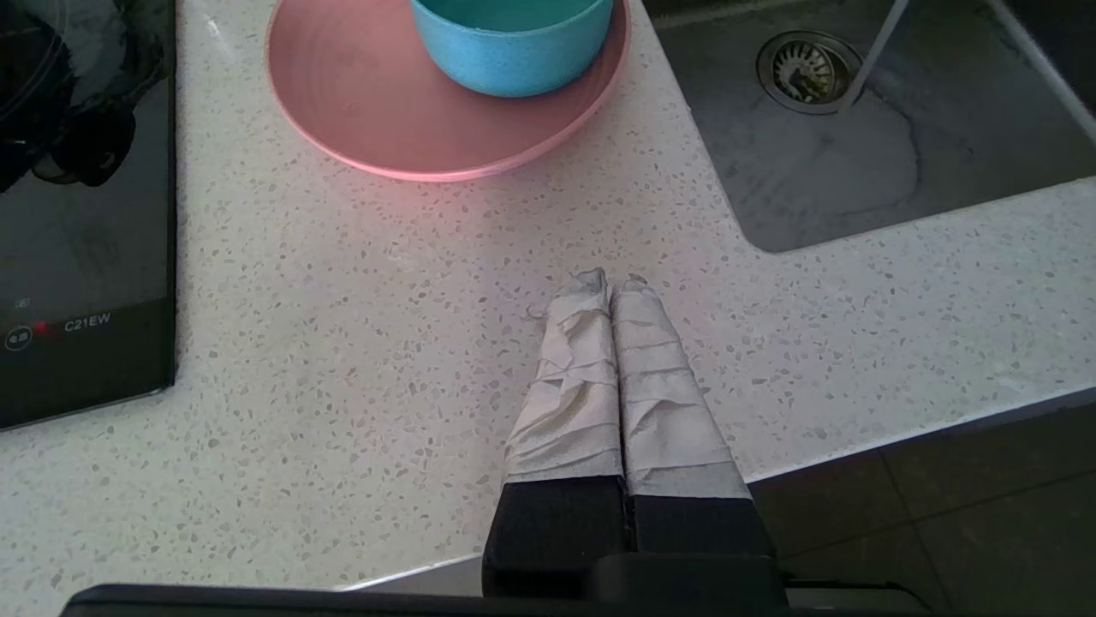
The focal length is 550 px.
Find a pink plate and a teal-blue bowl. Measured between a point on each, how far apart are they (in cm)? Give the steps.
Pink plate: pixel (386, 111), depth ≈ 31.1 cm
Teal-blue bowl: pixel (512, 38), depth ≈ 26.1 cm
Difference across the image ≈ 7.7 cm
Depth difference = 31.1 - 26.1 = 5.0 cm
Straight-line distance = √(difference across the image² + depth difference²) = √(7.7² + 5.0²) = 9.2 cm
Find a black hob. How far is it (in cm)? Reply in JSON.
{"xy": [78, 224], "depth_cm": 29.4}
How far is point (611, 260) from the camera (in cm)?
28.4
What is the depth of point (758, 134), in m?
0.308
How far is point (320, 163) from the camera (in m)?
0.310
